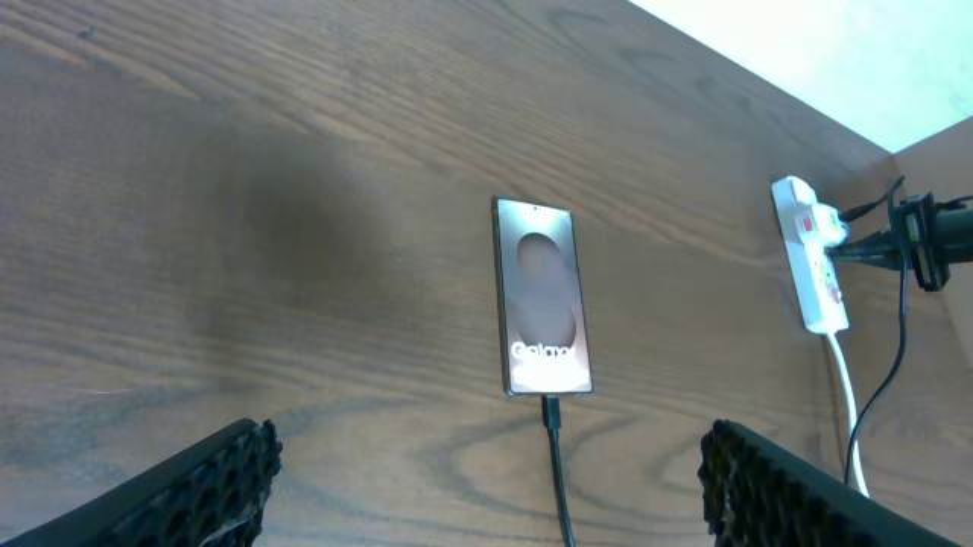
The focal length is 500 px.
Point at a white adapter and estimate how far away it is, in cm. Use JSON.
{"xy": [812, 227], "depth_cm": 58.7}
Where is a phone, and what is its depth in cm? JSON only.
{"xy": [535, 251], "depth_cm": 41.2}
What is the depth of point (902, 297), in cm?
72.1
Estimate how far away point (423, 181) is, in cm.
38.6
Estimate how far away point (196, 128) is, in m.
0.31
